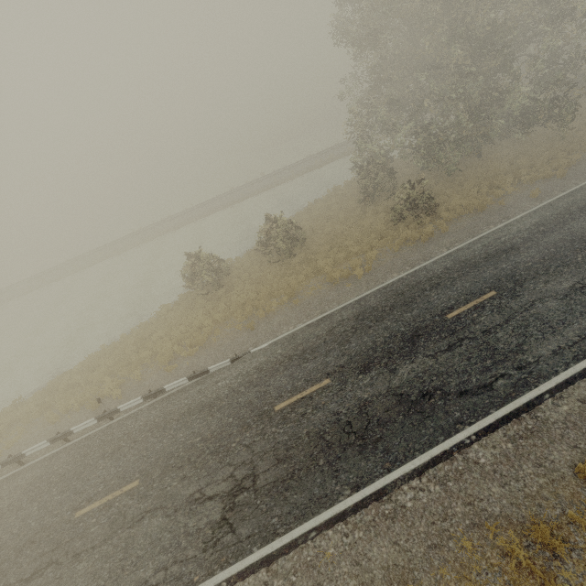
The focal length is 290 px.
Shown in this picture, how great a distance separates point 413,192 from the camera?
1734 cm

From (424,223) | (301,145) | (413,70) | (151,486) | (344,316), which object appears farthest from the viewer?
(301,145)

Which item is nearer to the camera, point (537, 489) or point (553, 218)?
point (537, 489)

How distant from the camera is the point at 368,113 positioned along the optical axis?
70.8 feet

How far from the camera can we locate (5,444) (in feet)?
45.5

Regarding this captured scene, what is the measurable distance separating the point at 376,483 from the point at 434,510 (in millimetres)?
1402

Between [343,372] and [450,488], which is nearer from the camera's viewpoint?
[450,488]

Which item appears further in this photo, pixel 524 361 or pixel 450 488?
pixel 524 361

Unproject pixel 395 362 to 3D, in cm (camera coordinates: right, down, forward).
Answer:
(365, 247, 1048)

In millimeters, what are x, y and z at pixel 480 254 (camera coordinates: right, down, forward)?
(8757, -1820, 13703)

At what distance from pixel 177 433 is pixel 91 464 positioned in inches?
143

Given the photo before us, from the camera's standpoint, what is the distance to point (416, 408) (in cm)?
897

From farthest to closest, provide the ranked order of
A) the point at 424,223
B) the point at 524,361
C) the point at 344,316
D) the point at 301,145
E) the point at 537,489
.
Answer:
the point at 301,145 > the point at 424,223 > the point at 344,316 > the point at 524,361 > the point at 537,489

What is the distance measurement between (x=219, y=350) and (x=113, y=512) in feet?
23.1

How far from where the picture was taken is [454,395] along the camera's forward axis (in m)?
8.93

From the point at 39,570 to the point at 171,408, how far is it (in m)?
5.51

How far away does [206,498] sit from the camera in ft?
29.0

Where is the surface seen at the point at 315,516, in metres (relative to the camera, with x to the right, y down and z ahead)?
(0.59, 5.86, 7.66)

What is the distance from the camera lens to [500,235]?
14336 mm

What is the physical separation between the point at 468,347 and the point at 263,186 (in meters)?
33.9
